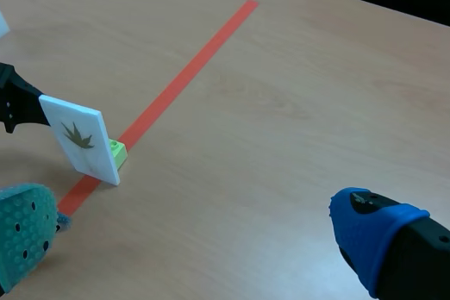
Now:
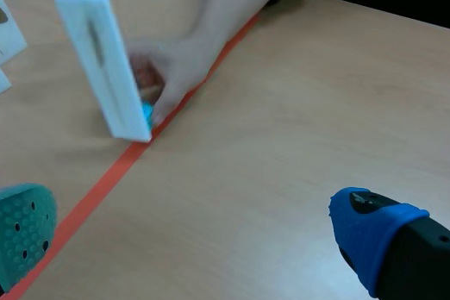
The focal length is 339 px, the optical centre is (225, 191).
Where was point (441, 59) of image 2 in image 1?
[441, 57]
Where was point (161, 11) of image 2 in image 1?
[154, 0]
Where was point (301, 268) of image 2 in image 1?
[300, 271]
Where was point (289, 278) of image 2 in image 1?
[287, 281]
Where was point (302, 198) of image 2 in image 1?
[301, 197]
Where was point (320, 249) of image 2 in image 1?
[320, 251]
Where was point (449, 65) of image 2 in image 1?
[449, 63]
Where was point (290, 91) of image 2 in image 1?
[289, 86]
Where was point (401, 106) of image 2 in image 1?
[401, 104]
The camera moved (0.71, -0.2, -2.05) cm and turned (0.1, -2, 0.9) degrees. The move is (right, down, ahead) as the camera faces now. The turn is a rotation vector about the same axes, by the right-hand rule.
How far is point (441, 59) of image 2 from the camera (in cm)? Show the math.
Match in image 1: (441, 57)
Lens distortion: too large to triangulate
Depth ≈ 49.5 cm
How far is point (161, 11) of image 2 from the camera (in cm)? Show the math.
Match in image 1: (154, 0)
Lens distortion: small
With the camera's turn undone = (154, 0) rotated by (-0.1, 2, -0.9) degrees = (163, 3)
Shift in y = 3 - 11 = -8 px, too small to triangulate
Depth ≈ 55.0 cm
